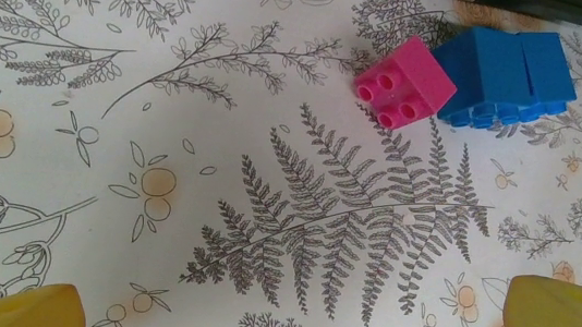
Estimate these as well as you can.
**Question:** Hey, can you tell me if the pink brick at pixel 404,83 is wider than 2 centimetres? (Y/N)
**Answer:** Y

**Question:** which way does the pink brick at pixel 404,83 need to move to get to the loose blue bricks? left or right?
**Answer:** Right

